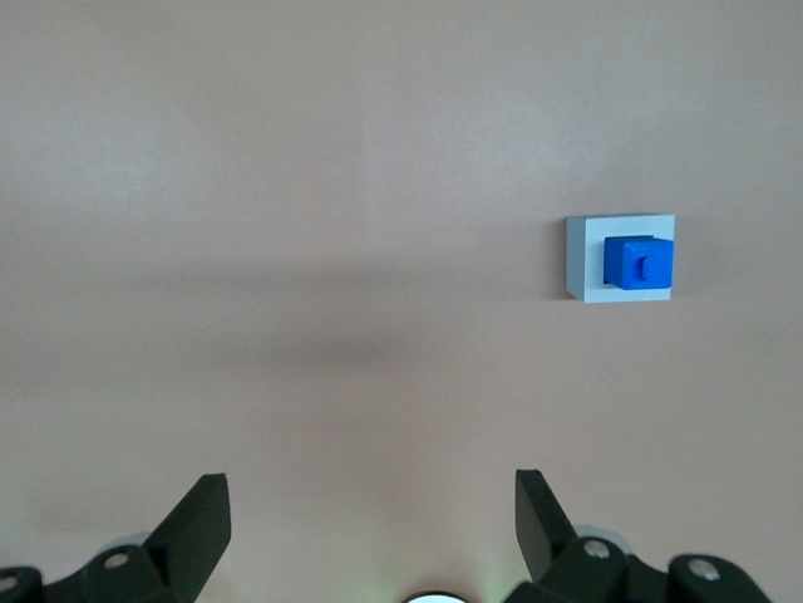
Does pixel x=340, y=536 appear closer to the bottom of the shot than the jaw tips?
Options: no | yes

yes

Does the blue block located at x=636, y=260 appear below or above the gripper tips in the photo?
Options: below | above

above

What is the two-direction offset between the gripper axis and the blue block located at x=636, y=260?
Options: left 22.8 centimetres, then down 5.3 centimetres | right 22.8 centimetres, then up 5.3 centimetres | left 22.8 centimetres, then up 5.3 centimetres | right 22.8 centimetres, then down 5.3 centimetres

right 22.8 centimetres, then up 5.3 centimetres

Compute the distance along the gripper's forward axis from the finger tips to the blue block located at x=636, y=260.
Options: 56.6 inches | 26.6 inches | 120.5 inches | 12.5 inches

12.5 inches

